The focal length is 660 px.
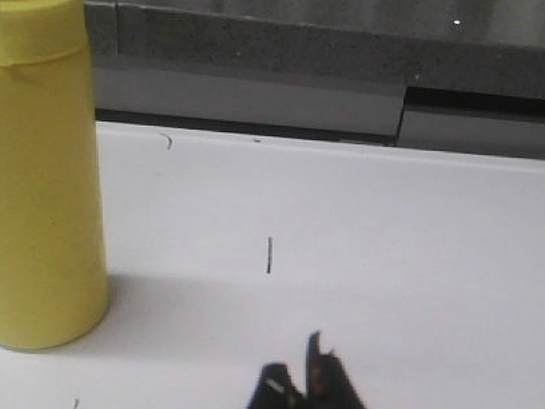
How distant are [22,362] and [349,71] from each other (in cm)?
31.6

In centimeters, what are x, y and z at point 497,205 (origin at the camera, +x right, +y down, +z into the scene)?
(16.5, 0.1, 47.8)

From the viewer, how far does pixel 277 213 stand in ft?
1.460

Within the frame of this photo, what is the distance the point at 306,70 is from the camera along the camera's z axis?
50.6cm

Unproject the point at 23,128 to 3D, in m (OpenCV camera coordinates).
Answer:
(-0.096, -0.029, 0.261)

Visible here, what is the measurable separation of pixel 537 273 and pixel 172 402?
0.802 feet

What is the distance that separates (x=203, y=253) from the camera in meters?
0.399

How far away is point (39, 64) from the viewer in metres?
0.253

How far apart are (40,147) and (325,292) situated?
0.590ft

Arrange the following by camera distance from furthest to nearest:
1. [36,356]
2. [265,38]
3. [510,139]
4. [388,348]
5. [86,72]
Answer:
[510,139] → [265,38] → [388,348] → [36,356] → [86,72]

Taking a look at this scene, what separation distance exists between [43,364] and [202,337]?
0.250ft

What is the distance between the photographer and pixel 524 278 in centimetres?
40.4

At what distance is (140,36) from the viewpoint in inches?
19.60

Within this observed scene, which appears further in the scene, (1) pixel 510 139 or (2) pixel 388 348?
(1) pixel 510 139

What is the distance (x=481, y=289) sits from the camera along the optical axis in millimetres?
391

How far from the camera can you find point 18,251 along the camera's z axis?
289 millimetres

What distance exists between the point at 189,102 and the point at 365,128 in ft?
0.479

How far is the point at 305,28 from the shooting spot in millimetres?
491

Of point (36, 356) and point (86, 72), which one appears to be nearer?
point (86, 72)

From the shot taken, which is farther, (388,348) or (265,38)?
(265,38)

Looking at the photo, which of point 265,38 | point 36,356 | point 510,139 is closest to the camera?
point 36,356

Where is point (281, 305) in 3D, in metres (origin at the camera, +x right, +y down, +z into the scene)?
(0.005, 0.056, 0.364)

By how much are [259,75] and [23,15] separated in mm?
288
